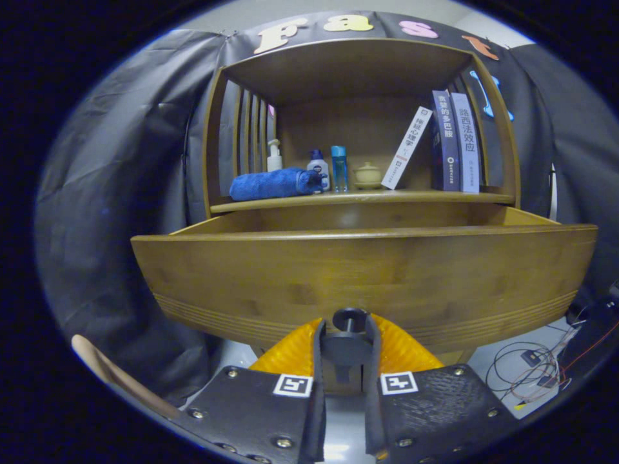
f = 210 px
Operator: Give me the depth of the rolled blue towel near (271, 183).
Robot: ~15 inches
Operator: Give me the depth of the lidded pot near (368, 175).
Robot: ~19 inches
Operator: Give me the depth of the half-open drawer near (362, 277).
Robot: ~5 inches
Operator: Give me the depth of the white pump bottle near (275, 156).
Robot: ~22 inches
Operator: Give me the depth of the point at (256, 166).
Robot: ~21 inches
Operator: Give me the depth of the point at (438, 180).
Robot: ~16 inches
